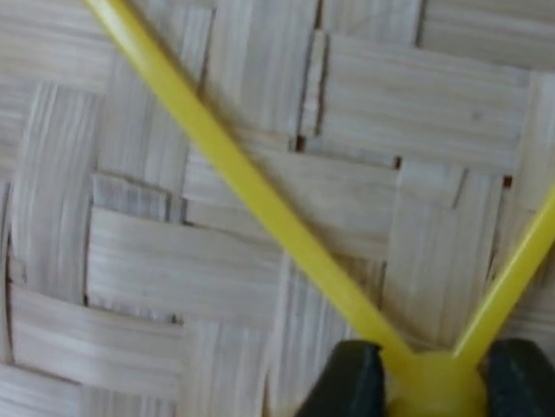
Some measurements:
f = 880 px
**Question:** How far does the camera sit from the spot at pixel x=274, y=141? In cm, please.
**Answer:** Around 11.9 cm.

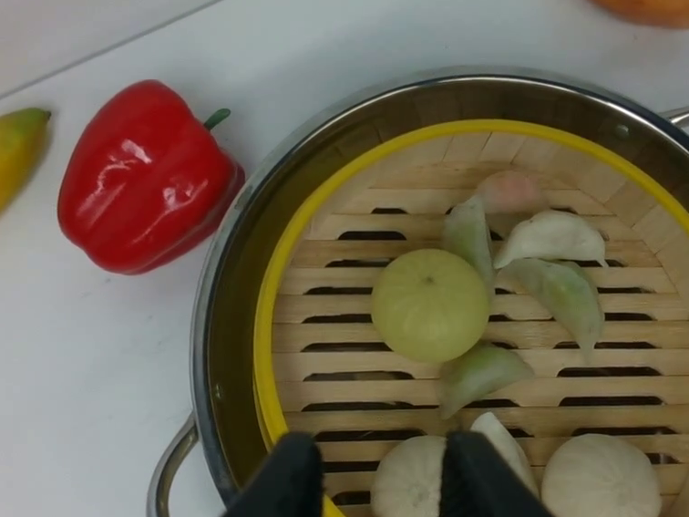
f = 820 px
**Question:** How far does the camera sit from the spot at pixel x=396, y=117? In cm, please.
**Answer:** Around 40.2 cm.

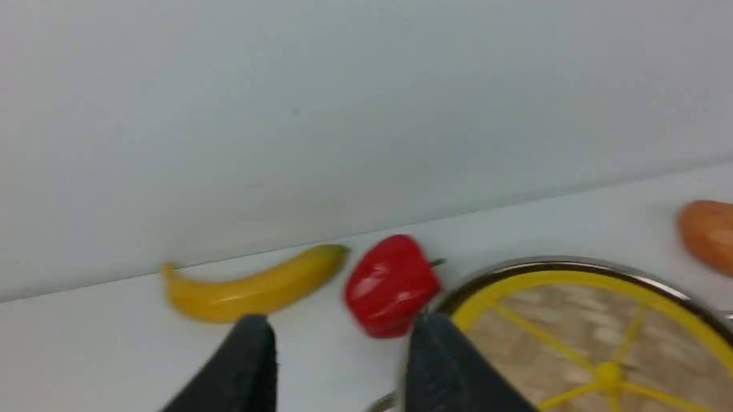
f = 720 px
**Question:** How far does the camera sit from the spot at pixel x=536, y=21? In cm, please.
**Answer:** Around 60.1 cm.

